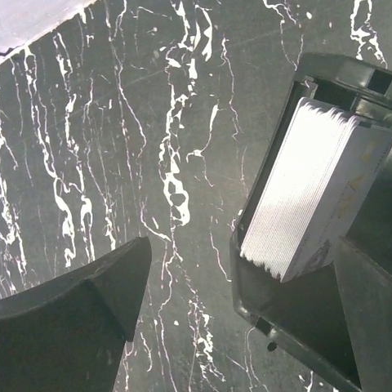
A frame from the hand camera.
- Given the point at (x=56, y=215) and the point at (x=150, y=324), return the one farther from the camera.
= point at (x=56, y=215)
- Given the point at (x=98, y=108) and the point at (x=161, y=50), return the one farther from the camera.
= point at (x=98, y=108)
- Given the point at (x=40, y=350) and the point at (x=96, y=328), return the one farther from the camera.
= point at (x=96, y=328)
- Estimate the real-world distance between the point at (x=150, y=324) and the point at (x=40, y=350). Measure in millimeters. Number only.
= 276
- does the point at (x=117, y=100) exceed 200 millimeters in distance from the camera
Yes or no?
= yes
